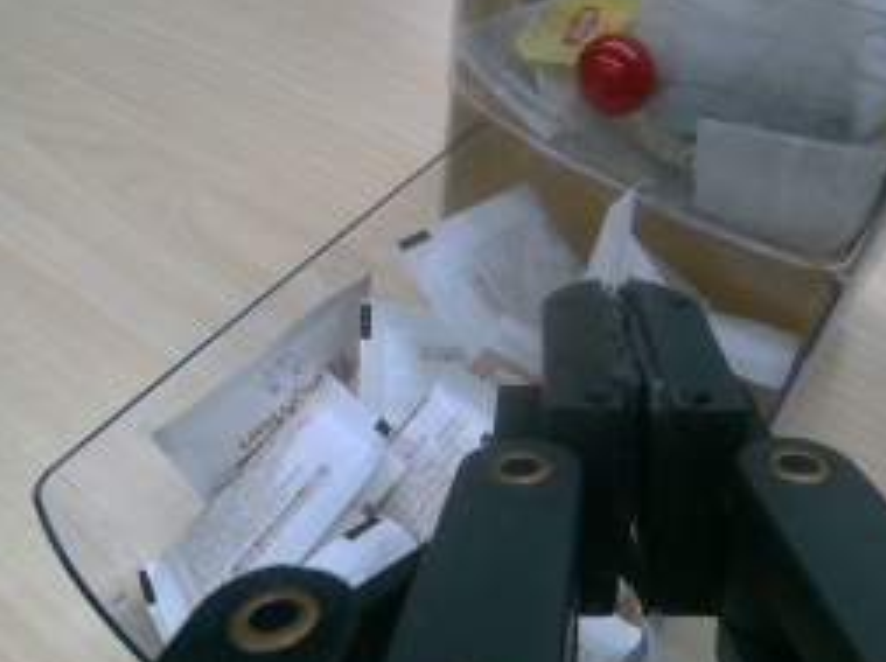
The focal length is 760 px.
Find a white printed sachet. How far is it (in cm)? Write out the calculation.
Location: (229, 422)
Endpoints: (177, 469), (359, 327)
Size in pixels = sqrt((359 - 177)**2 + (469 - 327)**2) = 231 px
True size ~ 5.9 cm
Distance from the camera = focal length * true size / size in pixels = 760 * 5.9 / 231 = 19.4 cm
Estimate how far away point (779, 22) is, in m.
0.149
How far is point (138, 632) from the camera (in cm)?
19.3
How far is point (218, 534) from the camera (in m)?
0.186
